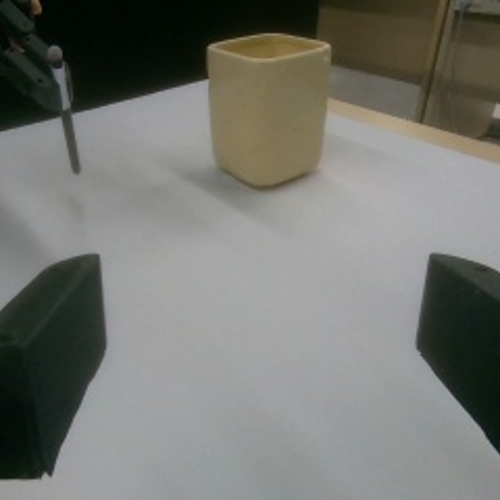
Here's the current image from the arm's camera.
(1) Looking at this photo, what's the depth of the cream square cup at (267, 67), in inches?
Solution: about 13.3 inches
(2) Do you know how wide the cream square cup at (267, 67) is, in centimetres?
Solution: about 9.8 centimetres
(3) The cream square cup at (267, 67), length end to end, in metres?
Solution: about 0.142 metres
